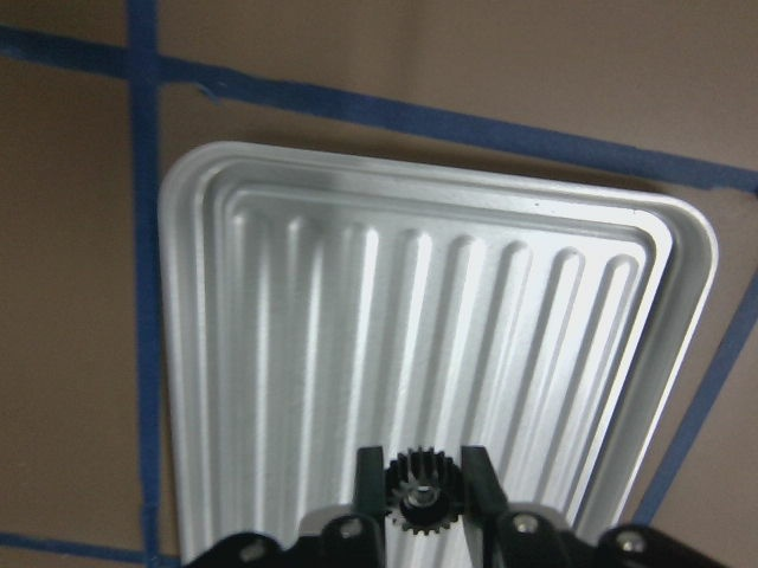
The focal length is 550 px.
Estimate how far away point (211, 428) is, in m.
0.24
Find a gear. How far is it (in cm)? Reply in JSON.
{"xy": [424, 488], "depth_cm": 13.8}
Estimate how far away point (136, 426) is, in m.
0.25
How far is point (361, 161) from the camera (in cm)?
19.3
